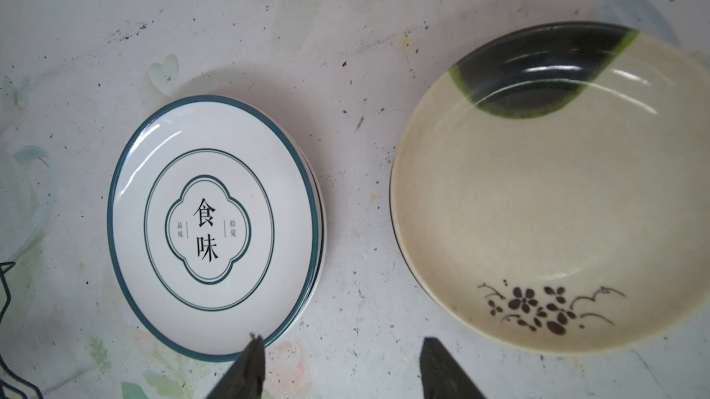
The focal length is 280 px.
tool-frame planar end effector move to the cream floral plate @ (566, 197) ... 0.121 meters to the right; 0.019 meters up
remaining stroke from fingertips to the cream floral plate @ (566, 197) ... 0.069 meters
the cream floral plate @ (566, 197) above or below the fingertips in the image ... above
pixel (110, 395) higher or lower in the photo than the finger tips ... lower
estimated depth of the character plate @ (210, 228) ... 0.217 meters
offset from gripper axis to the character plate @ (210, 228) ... 0.100 meters to the left; 0.032 meters down
